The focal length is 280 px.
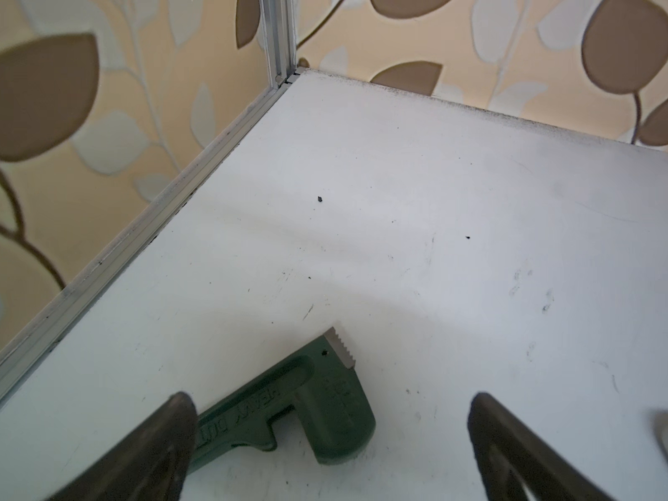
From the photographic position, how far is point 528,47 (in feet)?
1.151

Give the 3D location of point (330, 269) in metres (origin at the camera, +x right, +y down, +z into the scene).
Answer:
(-0.003, 0.014, 0.227)

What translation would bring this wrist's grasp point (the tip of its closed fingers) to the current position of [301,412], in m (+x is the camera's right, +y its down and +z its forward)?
(-0.017, 0.031, 0.056)

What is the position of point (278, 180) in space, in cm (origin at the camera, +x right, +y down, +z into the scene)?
(-5.6, -6.7, 28.3)

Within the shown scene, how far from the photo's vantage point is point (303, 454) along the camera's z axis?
0.158 metres

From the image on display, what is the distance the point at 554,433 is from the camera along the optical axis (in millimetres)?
170

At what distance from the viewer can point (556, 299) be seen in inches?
8.75

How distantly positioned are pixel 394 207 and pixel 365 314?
0.111 m

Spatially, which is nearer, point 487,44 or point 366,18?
point 487,44

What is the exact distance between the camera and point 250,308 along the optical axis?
0.671 ft

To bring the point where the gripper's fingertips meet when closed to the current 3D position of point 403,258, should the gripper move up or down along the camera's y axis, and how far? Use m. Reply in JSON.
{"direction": "up", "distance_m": 0.044}

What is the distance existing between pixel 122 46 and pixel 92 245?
16.7 cm

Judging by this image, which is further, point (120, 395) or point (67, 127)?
point (67, 127)

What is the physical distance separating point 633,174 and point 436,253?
278 millimetres

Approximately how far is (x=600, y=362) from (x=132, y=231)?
422 millimetres

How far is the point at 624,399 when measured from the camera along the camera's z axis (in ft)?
0.600

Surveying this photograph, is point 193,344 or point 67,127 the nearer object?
point 193,344

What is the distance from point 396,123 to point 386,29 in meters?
0.144

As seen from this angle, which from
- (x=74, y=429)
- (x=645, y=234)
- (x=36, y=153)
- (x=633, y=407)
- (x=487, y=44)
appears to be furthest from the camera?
(x=487, y=44)

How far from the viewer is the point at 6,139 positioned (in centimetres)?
18.9

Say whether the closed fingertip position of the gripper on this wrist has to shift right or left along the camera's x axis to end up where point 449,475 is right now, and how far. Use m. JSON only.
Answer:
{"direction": "right", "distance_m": 0.066}

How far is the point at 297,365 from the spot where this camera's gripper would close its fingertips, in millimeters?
80

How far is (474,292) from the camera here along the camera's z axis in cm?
22.3

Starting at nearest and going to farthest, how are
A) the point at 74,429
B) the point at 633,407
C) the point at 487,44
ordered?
the point at 74,429, the point at 633,407, the point at 487,44

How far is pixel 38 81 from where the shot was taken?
0.196 meters

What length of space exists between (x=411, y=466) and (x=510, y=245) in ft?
0.624

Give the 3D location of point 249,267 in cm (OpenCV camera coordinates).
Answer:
(-6.8, 1.3, 22.4)
